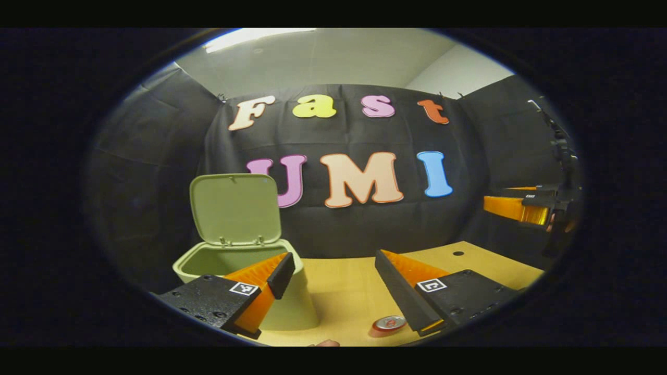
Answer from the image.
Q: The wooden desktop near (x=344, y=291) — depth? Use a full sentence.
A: The estimated depth of the wooden desktop near (x=344, y=291) from the camera is 47.4cm.
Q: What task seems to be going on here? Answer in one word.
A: Tidying
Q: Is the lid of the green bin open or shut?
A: The lid of the green bin is open.
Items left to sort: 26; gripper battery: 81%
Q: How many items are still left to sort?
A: 26 items
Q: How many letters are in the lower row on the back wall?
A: Three letters
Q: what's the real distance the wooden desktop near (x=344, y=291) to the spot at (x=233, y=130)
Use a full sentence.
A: The wooden desktop near (x=344, y=291) and the spot at (x=233, y=130) are 107.1cm apart.
